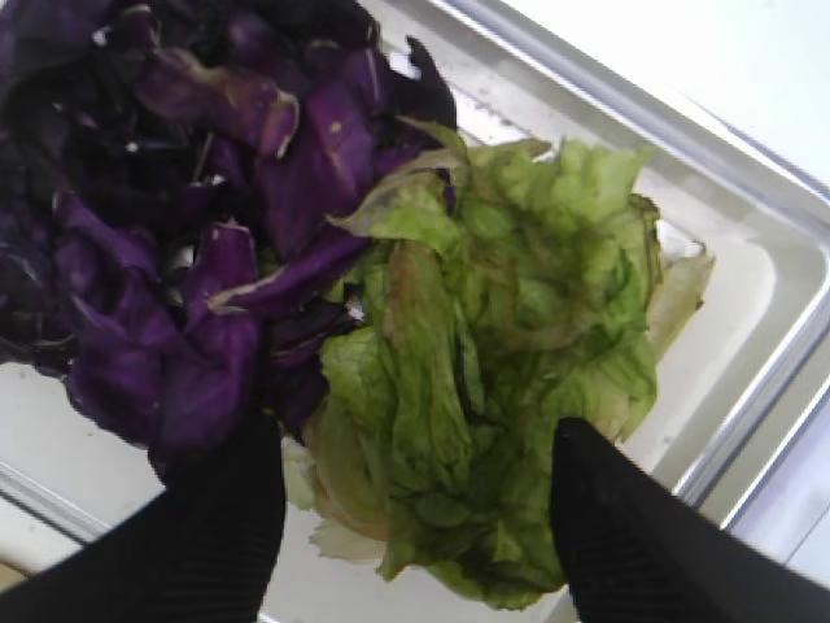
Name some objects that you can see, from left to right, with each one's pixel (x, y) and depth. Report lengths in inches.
purple cabbage: [174, 173]; 5.8 in
green lettuce: [507, 291]; 5.8 in

